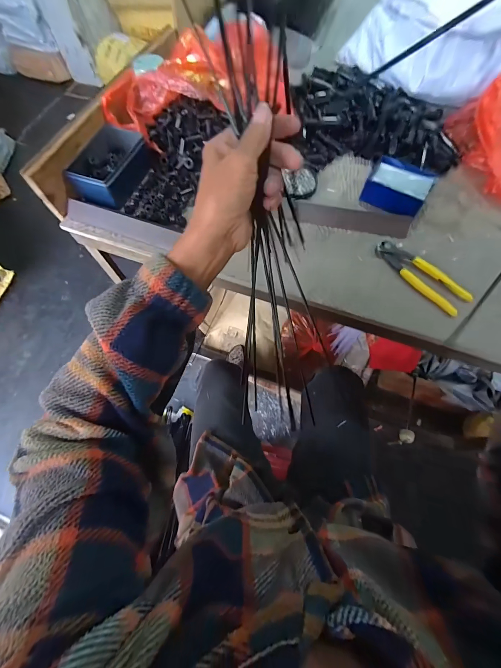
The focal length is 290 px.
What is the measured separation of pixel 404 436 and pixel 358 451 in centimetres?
36.7

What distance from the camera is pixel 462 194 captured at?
584mm

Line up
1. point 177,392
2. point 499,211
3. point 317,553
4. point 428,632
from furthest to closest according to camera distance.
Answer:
point 177,392 > point 499,211 > point 317,553 > point 428,632

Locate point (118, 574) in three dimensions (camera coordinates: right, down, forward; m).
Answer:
(-0.093, 0.170, 0.204)

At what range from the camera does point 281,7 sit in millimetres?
883

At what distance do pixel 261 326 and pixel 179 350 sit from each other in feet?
3.09

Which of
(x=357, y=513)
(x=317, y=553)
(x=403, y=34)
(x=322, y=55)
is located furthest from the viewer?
(x=322, y=55)

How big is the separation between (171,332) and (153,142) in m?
0.55

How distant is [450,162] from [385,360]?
53.9cm

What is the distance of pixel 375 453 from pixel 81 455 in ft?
3.76

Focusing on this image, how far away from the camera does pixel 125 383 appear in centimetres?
22.4

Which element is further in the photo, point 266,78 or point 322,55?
point 322,55

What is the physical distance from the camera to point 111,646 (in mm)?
153

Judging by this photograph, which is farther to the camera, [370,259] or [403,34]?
[403,34]

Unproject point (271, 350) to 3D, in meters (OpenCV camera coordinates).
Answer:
(0.088, 0.070, 1.198)

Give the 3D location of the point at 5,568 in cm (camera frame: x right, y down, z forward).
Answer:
(-15.0, 14.4, 17.7)

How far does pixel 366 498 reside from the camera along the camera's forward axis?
50.9 cm

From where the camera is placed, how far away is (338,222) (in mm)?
549

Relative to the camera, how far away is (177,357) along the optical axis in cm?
25.5

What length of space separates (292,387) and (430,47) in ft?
3.32

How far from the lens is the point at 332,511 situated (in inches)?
16.90

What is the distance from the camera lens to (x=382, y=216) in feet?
1.81

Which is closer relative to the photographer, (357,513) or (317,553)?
(317,553)
